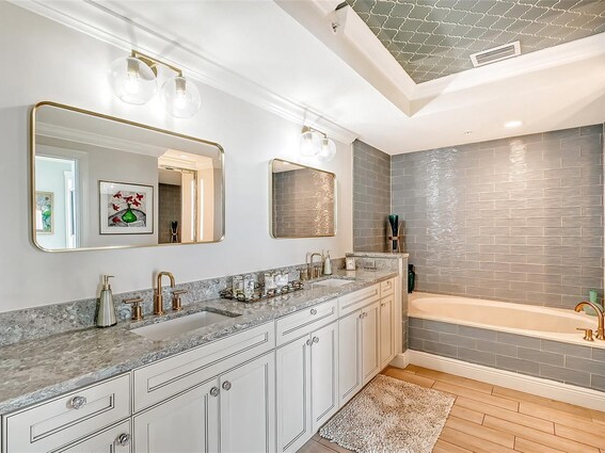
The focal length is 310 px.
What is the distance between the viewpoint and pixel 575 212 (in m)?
3.20

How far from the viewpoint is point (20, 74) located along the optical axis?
1277mm

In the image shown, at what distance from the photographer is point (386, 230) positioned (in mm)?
4233

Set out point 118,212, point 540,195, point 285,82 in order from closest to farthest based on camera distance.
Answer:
point 118,212 → point 285,82 → point 540,195

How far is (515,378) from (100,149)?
3609 mm

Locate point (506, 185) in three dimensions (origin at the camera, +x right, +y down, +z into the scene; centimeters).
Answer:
(233, -46, 356)

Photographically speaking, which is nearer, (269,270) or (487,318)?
(269,270)

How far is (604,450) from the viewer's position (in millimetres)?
2014

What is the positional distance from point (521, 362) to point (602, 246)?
146cm

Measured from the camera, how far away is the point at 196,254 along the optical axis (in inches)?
76.1

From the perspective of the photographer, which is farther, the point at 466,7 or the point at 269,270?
the point at 269,270

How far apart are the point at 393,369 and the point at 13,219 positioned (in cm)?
318

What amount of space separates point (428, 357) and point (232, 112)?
2.96 m

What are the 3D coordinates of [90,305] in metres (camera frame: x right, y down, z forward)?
(-0.99, 0.37, 1.43)

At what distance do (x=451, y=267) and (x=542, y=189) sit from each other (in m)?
1.28

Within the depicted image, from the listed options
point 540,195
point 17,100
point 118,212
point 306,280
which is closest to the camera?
point 17,100

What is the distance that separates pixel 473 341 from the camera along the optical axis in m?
2.99

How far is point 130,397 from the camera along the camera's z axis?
1.10m

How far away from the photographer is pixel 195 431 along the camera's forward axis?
1.31 meters

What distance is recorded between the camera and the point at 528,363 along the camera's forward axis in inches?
108

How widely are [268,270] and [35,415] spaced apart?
5.36 ft

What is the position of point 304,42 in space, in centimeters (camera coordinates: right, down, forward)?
(1, -99, 167)

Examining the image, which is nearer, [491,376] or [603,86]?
[603,86]
